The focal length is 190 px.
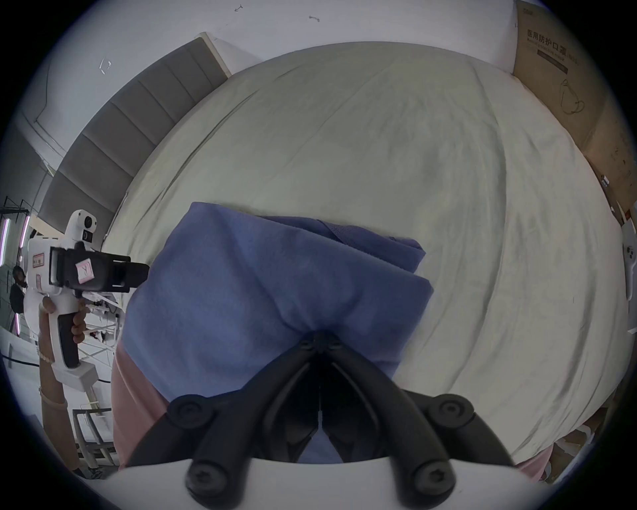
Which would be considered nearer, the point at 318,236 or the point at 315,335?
the point at 315,335

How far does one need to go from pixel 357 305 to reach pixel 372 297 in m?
0.010

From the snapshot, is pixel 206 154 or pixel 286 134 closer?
pixel 286 134

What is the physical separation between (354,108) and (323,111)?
4.4cm

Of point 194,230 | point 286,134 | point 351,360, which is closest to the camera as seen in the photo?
point 351,360

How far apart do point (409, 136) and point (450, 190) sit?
0.263 feet

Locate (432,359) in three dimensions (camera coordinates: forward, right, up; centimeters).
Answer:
(9.6, 7.5, -6.8)

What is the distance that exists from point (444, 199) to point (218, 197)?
23.8 cm

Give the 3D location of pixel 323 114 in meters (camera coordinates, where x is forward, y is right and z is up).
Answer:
(0.210, 0.007, 0.190)

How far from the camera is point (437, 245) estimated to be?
12.0 cm

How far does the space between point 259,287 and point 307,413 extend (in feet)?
0.297

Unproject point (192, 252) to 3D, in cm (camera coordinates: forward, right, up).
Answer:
(15.0, -11.6, 0.3)

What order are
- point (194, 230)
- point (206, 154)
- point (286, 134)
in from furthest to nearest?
point (206, 154) > point (286, 134) > point (194, 230)

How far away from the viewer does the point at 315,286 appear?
0.118m

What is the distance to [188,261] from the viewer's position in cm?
15.0

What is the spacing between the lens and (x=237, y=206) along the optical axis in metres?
0.185

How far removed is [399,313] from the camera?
103mm

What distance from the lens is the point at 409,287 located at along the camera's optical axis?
0.348 feet

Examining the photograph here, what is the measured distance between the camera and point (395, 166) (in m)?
0.152

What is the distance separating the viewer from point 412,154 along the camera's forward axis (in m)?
0.152

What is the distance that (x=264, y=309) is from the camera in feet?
0.421

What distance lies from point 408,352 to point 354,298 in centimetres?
5.2

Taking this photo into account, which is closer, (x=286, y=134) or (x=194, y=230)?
(x=194, y=230)
